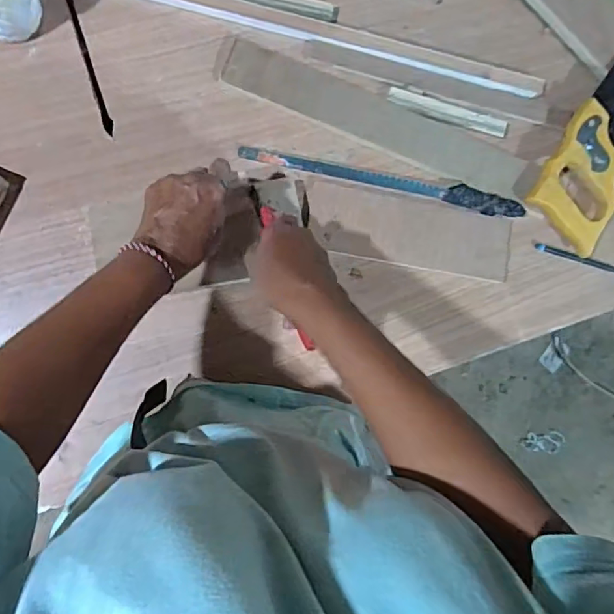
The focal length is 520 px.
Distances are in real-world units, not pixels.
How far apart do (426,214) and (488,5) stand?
265 millimetres

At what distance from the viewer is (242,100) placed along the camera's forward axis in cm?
54.8

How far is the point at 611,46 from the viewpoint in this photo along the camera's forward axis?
0.596m

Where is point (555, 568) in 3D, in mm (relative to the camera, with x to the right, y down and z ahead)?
(103, 109, 220)

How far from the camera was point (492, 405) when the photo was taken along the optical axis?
1.357 m

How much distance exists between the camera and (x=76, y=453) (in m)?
0.492

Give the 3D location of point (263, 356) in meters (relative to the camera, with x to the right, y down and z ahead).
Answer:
(-0.045, 0.051, 0.532)

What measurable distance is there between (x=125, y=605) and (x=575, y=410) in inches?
56.99

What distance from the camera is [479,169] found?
1.896ft

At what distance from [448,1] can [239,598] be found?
63.7cm

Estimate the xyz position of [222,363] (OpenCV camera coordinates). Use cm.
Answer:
(-8.7, 5.8, 52.9)

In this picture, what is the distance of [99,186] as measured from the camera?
1.716 ft

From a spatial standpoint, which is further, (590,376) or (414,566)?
(590,376)

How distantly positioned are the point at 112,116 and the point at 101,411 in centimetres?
29.9

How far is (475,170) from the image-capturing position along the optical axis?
57.6 centimetres

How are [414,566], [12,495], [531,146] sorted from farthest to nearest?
[531,146] > [12,495] > [414,566]

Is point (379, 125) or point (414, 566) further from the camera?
point (379, 125)

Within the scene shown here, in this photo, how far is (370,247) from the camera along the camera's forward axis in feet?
1.812

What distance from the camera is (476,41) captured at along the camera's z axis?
0.606 meters

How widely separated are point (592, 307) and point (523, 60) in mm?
296

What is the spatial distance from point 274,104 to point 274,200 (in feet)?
0.367

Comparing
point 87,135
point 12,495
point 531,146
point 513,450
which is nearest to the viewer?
point 12,495

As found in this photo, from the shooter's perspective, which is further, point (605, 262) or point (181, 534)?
point (605, 262)
